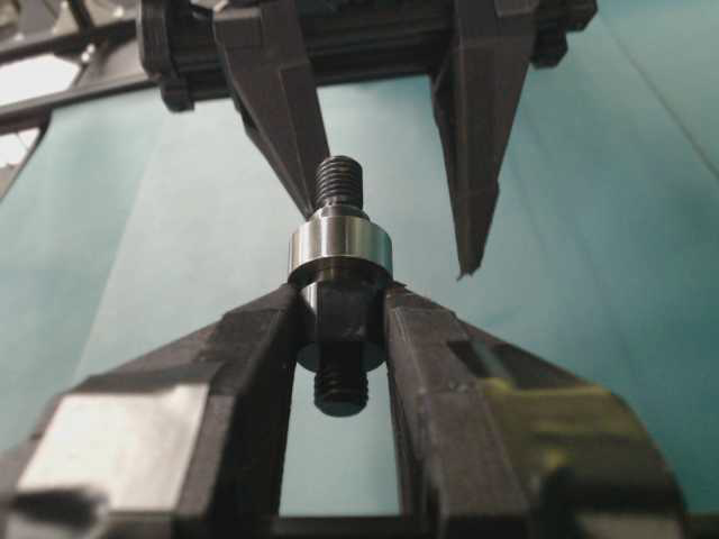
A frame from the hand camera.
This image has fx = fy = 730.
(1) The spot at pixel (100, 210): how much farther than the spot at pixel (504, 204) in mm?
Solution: 101 mm
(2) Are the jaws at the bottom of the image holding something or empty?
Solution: The jaws at the bottom are holding a metal part between their tips.
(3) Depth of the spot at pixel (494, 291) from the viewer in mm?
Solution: 346 mm
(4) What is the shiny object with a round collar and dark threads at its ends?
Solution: A threaded metal fitting
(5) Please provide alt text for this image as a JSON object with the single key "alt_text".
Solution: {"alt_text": "Dark gripper jaws hold a threaded metal part above a pale teal surface, with a second pair of dark jaws nearby."}
